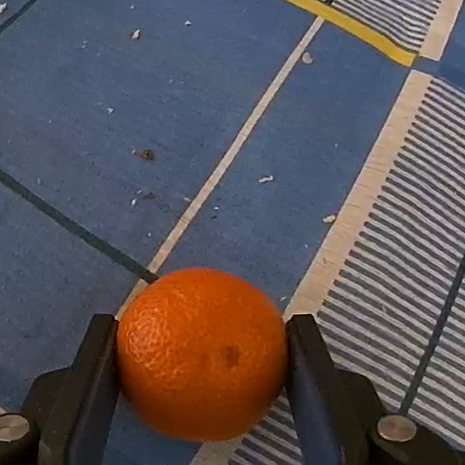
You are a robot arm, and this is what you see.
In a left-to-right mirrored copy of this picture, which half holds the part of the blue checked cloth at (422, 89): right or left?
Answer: left
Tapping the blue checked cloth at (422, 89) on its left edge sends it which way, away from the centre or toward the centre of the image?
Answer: away from the centre
